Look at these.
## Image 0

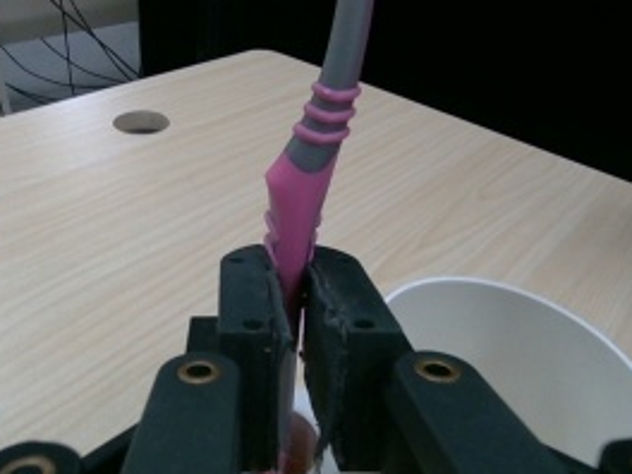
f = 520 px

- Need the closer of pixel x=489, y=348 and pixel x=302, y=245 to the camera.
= pixel x=302, y=245
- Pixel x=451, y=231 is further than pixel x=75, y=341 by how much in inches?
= 5.3
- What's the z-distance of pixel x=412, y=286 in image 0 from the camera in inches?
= 6.6
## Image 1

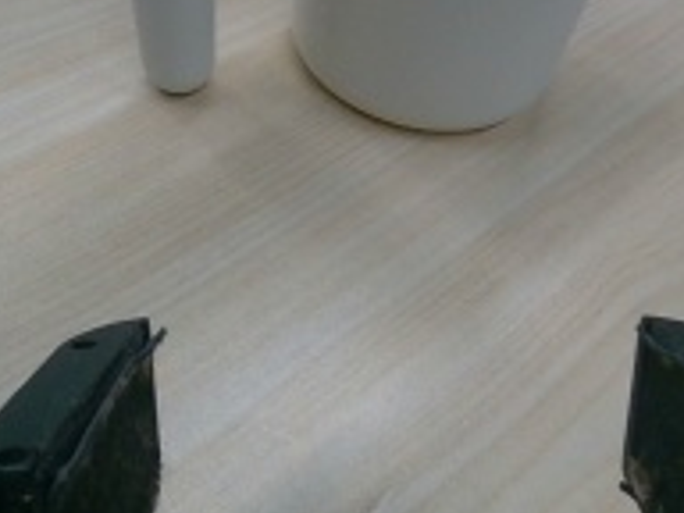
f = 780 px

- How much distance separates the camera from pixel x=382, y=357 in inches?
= 6.1
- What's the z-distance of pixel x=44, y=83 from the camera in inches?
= 7.5
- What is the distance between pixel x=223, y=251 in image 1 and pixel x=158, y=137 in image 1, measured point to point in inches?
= 1.5
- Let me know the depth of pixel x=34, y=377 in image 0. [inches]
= 8.9
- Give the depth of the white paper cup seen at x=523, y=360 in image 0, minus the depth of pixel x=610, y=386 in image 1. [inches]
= 1.0
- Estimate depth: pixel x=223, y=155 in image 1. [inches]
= 7.2
